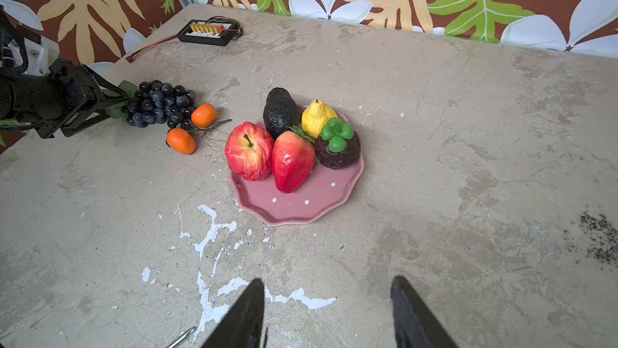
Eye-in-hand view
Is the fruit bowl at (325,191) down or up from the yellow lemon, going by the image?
down

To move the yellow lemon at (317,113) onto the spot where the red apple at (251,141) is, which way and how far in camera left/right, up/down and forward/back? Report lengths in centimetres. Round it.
left: 9 cm; down: 4 cm; back: 3 cm

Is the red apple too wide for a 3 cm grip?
yes

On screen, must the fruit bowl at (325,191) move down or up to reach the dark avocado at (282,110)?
up

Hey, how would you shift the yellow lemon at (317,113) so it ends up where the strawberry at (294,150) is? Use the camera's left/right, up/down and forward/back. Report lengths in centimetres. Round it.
left: 3 cm; down: 5 cm; back: 4 cm

